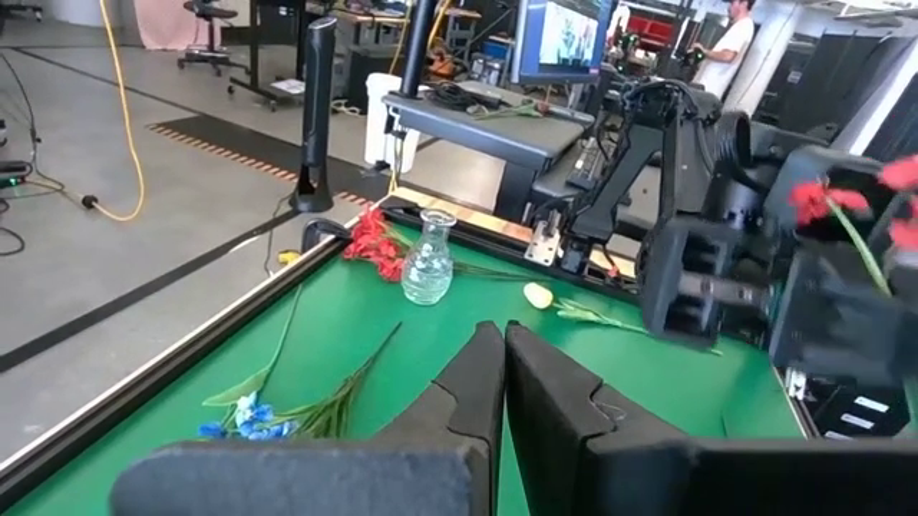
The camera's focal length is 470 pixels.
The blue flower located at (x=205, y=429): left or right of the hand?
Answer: left
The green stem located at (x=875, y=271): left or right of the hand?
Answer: right
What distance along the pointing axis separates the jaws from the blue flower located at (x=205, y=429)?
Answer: around 24.3 centimeters
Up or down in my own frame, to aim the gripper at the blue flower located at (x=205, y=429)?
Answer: down
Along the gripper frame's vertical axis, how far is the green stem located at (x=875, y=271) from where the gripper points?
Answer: down 2.1 centimeters
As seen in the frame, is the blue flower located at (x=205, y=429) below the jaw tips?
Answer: yes
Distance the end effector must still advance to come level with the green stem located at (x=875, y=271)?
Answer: around 10.1 centimeters
